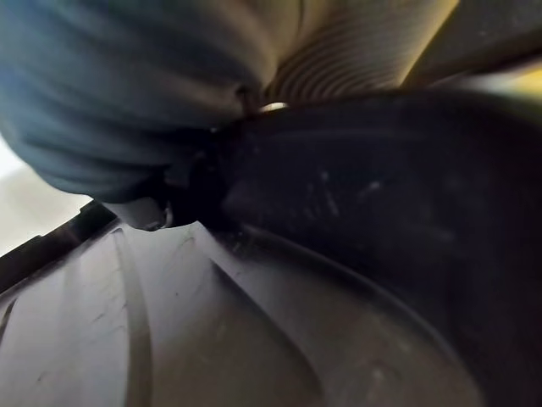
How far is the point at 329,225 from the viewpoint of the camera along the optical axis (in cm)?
6.7

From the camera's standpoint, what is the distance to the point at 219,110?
63 mm

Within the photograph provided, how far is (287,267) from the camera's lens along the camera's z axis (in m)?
0.076

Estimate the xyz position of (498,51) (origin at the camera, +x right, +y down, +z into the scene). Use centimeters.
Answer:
(9.2, -6.3, 10.1)

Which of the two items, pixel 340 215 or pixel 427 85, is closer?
pixel 340 215

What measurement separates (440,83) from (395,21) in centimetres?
6.4

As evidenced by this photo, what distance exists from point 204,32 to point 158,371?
0.079 meters

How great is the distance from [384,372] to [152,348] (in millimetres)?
63

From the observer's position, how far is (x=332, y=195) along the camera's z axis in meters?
0.065

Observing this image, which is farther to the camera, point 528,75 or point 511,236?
point 528,75

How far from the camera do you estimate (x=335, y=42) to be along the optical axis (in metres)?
0.062

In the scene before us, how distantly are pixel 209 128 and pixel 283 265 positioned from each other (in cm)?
4.3

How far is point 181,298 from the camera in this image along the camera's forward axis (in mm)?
89

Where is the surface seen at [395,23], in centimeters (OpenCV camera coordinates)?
(3.2, -4.5, 6.2)

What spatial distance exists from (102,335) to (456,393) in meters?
0.101

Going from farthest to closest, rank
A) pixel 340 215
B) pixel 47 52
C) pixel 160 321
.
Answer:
1. pixel 160 321
2. pixel 340 215
3. pixel 47 52

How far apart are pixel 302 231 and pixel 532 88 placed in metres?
0.116

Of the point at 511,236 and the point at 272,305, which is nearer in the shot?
the point at 511,236

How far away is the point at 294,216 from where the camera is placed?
72 mm

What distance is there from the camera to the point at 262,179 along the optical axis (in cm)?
7.4

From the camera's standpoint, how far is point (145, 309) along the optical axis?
0.304 feet

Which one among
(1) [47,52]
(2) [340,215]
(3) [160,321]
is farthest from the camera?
(3) [160,321]

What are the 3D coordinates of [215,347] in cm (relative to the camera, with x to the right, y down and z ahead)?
(-1.1, 3.3, 6.9)
